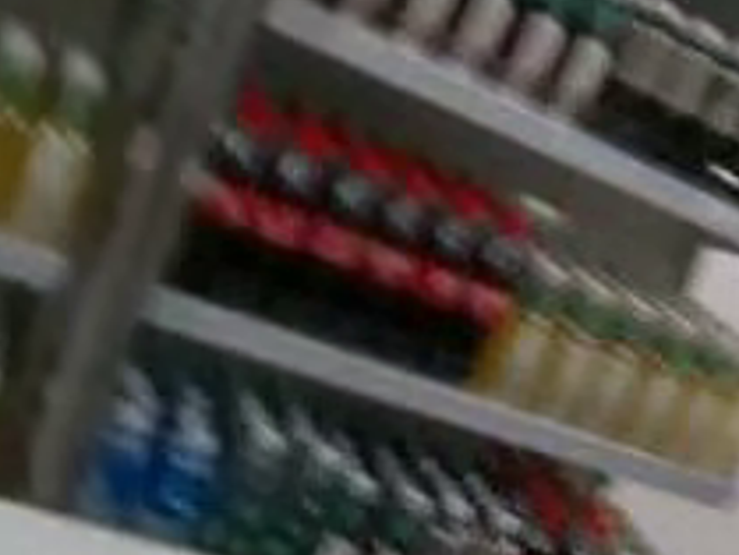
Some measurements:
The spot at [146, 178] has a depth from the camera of one hundred twenty centimetres.
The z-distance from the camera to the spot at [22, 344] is one hundred thirty-five centimetres.
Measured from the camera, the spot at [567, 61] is one hundred forty-seven centimetres away.
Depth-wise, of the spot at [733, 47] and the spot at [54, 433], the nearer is the spot at [54, 433].
